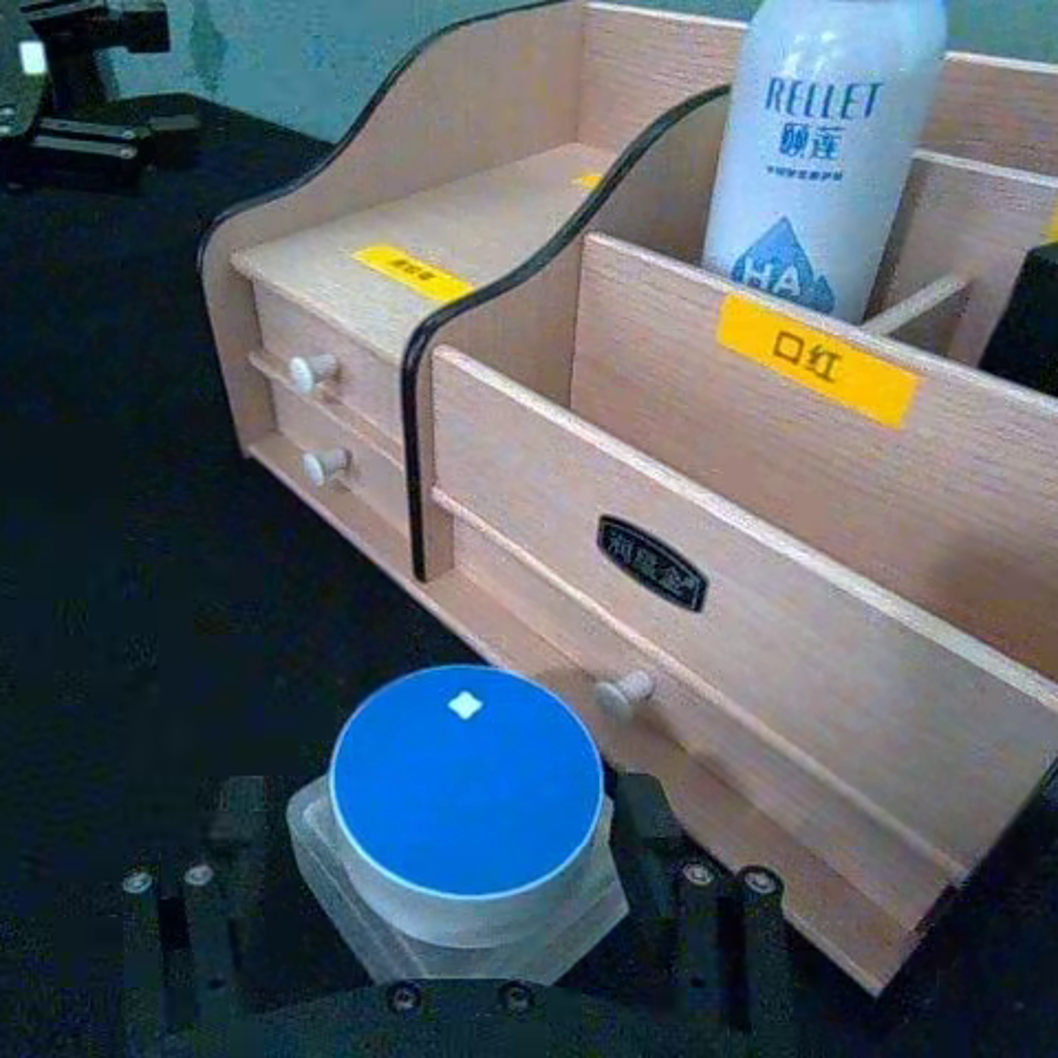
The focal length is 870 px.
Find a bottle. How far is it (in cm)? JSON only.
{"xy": [838, 76], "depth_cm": 18.6}
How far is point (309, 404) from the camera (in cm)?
31.2
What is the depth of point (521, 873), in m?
0.15
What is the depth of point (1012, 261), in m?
0.21
